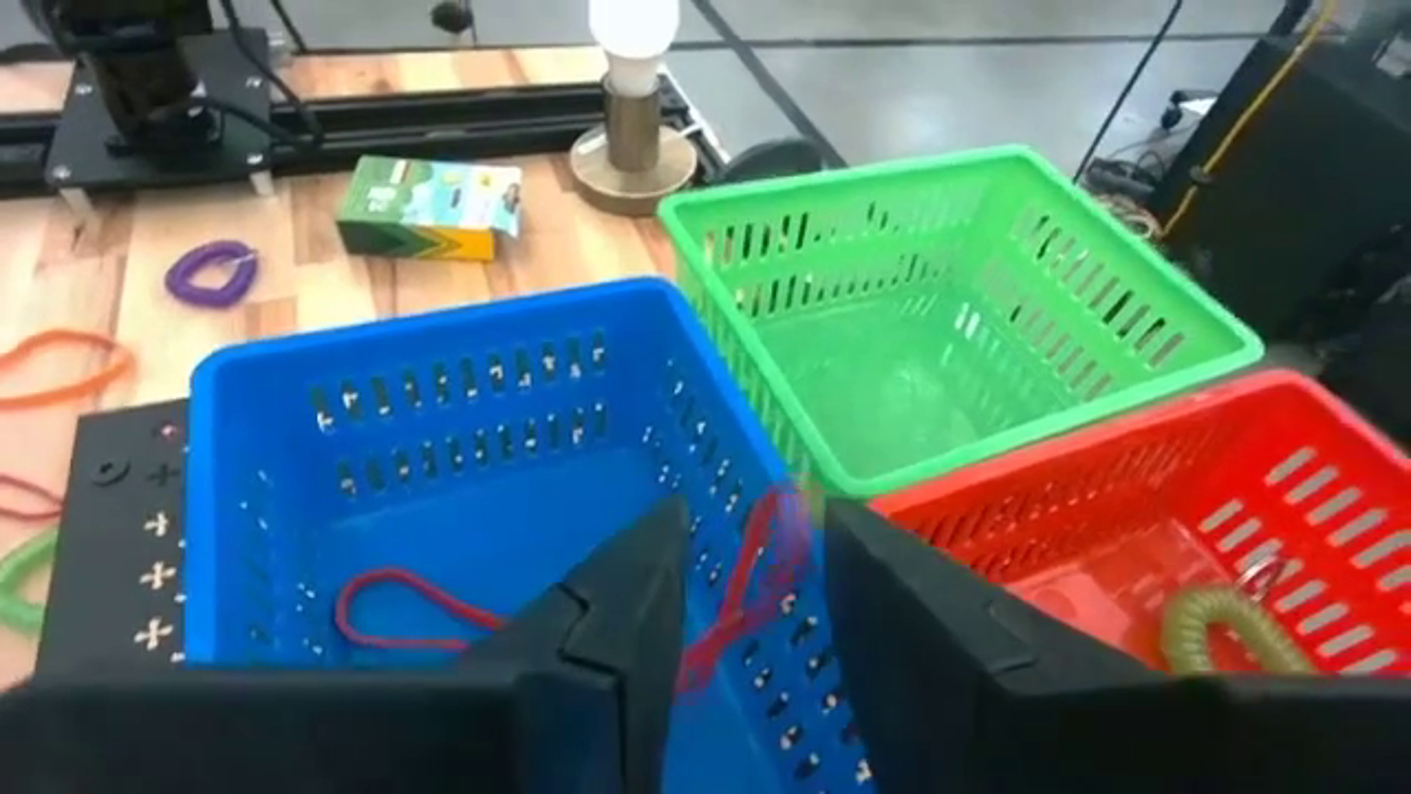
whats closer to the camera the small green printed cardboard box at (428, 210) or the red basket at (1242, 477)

the red basket

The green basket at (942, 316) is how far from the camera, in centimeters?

around 28.6 centimeters

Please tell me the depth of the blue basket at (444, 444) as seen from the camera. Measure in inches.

around 7.6 inches

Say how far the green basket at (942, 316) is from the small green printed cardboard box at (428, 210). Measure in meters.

around 0.337 meters

